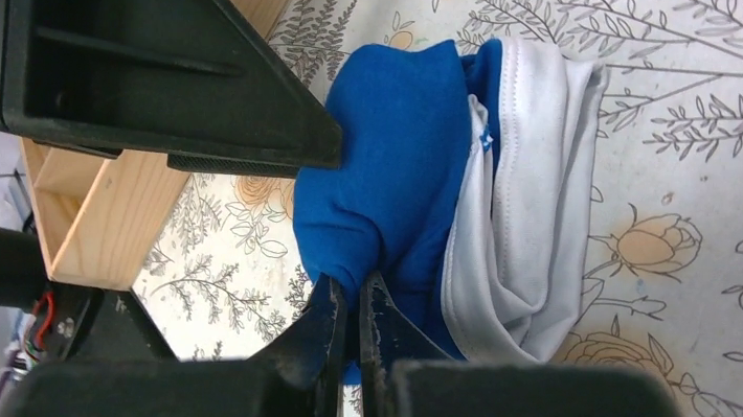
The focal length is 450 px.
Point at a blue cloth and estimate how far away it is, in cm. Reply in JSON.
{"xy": [376, 205], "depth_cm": 12.9}
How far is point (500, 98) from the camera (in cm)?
13.2
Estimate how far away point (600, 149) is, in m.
0.137
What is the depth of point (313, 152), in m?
0.127
